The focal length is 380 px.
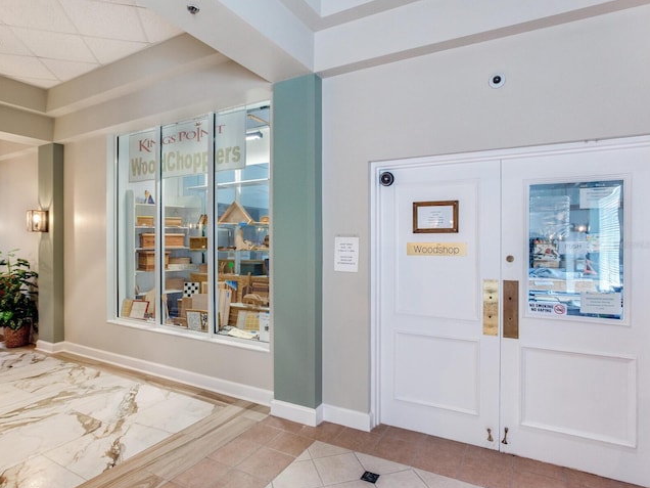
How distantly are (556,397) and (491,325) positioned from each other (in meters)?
0.56

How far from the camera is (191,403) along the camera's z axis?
334 centimetres

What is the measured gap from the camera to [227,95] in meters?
3.37

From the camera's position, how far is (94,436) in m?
2.79

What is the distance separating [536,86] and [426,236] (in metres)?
1.16

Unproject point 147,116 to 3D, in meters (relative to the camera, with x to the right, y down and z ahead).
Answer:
(-1.83, -1.32, 3.92)

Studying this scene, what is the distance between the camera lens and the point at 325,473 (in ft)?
7.66

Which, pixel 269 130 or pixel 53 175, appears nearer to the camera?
pixel 269 130

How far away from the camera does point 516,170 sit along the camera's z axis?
2.49 metres

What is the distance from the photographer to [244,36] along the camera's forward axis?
7.84 feet

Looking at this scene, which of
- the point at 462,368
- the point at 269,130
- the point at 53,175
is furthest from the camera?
the point at 53,175

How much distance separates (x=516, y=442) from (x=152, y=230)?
4123 millimetres

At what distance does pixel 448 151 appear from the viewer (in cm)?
260

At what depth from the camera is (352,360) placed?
115 inches

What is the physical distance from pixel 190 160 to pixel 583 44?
3434 millimetres

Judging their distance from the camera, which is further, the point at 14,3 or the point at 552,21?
the point at 14,3

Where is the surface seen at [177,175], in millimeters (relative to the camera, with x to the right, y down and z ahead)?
(-1602, -743, 4114)

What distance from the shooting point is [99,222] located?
4.59 meters

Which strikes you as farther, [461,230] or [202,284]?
[202,284]

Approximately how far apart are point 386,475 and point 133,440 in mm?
1814

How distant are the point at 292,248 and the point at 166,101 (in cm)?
209

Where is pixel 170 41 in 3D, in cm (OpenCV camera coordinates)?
(-141, -184, 345)

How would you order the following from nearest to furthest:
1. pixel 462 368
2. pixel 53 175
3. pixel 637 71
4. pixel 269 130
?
pixel 637 71 < pixel 462 368 < pixel 269 130 < pixel 53 175
